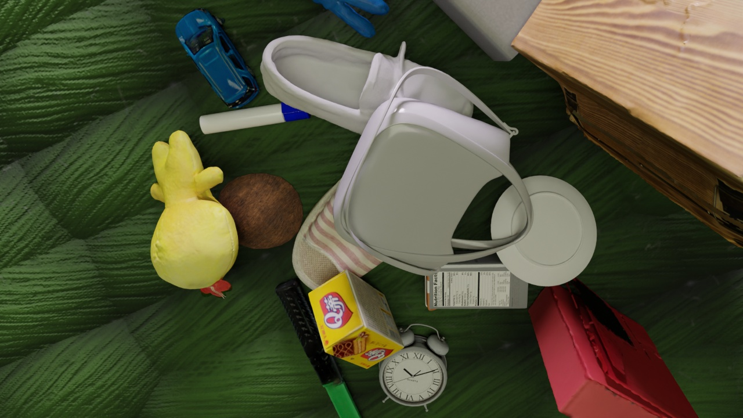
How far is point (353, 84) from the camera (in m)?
0.565
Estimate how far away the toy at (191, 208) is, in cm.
65.3
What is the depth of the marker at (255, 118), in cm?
64.9
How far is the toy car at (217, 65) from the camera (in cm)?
62.5
